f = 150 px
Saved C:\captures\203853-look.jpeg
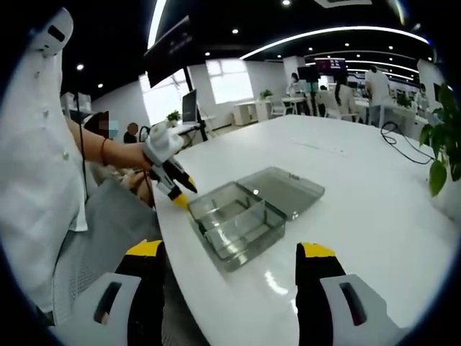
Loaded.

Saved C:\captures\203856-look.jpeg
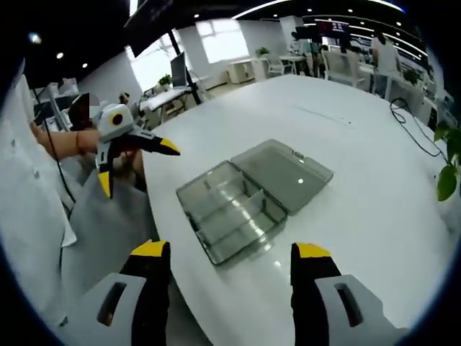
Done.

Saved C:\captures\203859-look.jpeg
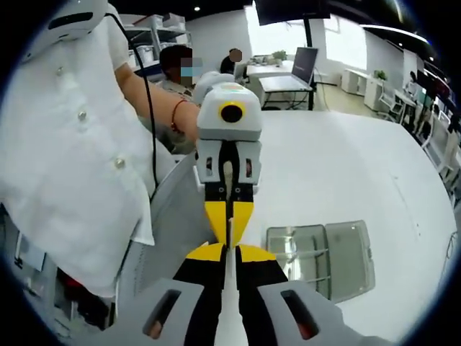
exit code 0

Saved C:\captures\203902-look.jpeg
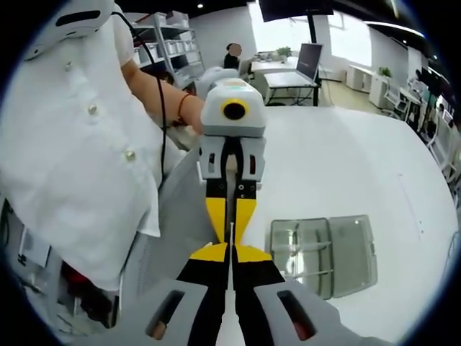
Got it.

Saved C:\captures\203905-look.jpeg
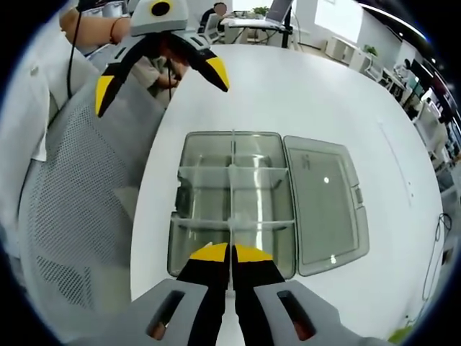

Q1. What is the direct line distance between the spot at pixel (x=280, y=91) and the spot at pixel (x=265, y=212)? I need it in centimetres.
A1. approximately 27.4 cm

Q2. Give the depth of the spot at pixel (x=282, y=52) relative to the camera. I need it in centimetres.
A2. approximately 45.1 cm

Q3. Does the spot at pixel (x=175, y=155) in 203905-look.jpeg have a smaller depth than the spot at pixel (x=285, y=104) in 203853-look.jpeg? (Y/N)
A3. Y

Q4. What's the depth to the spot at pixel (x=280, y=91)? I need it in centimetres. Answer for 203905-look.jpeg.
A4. approximately 29.4 cm

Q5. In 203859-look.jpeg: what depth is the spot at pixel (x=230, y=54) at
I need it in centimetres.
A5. approximately 239.8 cm

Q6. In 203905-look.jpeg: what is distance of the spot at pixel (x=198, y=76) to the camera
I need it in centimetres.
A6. approximately 33.4 cm

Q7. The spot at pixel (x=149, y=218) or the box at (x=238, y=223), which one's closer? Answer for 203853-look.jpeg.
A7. the box at (x=238, y=223)

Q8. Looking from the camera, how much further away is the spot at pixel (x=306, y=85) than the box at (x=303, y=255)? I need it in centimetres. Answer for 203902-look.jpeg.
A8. approximately 36.6 cm

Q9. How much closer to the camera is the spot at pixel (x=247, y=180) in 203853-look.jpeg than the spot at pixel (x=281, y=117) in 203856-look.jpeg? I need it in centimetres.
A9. 10.5 cm

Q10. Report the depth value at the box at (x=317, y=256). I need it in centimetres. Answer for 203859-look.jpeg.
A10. approximately 23.9 cm

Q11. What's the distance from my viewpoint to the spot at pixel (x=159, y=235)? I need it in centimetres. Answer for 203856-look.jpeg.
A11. approximately 25.6 cm

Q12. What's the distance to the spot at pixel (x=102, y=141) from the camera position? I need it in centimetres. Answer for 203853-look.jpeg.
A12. approximately 25.4 cm

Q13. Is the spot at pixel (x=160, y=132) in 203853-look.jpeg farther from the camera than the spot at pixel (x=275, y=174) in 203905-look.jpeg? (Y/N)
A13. Y

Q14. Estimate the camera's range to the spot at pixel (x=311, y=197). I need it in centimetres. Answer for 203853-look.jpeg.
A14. approximately 25.9 cm

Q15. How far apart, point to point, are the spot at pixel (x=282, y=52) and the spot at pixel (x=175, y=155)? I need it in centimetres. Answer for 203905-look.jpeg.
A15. approximately 61.6 cm

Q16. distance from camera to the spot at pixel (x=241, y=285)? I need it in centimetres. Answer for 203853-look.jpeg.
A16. approximately 17.2 cm

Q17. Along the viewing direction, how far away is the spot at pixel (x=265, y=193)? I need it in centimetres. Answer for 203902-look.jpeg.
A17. approximately 37.1 cm

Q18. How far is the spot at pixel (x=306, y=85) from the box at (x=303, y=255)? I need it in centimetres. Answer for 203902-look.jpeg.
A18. approximately 76.8 cm

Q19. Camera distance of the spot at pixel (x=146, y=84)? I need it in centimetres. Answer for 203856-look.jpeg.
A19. approximately 335.2 cm

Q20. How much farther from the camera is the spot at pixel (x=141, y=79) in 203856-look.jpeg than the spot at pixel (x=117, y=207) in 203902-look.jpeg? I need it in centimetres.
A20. 306.9 cm

